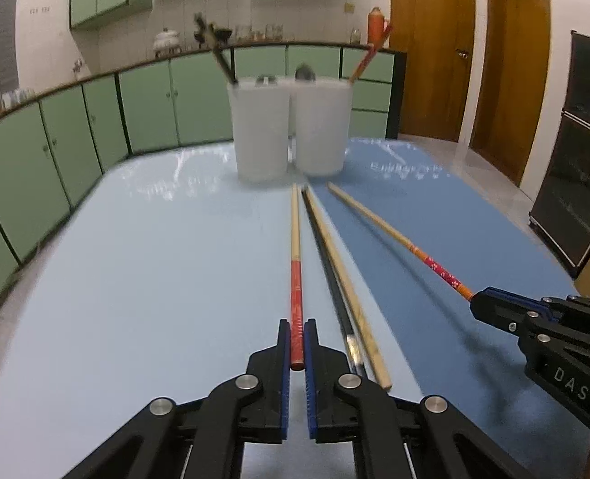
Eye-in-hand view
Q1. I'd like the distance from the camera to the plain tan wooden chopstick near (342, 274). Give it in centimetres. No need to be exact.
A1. Its depth is about 21 centimetres.

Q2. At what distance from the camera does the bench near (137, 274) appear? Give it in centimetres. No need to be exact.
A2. I'd say 21 centimetres.

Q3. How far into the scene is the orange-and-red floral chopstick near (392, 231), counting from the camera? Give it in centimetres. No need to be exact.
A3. It's 24 centimetres away.

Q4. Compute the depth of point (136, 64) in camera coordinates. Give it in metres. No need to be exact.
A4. That's 1.51 metres.

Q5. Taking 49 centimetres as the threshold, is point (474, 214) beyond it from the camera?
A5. no

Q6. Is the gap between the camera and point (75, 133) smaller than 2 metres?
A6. yes

